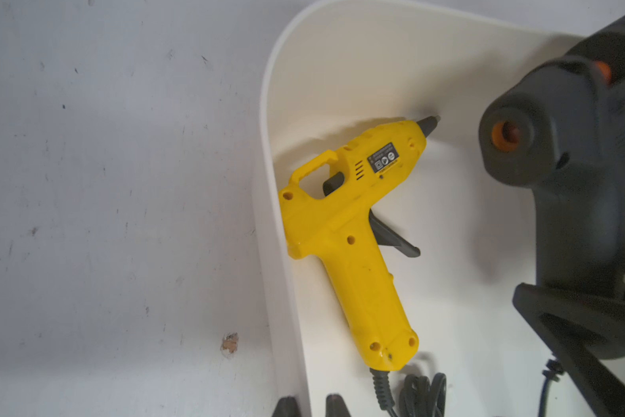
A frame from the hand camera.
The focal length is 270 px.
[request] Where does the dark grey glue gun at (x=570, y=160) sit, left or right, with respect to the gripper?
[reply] right
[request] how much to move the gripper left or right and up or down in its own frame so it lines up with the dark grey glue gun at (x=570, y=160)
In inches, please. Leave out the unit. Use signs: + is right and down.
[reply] (+4.4, -2.6)
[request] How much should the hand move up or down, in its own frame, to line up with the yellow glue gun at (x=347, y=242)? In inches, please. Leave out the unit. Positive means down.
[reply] -0.8
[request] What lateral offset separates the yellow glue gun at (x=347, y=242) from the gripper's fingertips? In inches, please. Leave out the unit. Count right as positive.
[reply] +1.4
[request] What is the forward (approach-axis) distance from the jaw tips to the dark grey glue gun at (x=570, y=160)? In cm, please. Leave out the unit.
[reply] 4.4
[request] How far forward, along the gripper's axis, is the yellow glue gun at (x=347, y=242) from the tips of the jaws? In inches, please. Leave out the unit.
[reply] 2.6
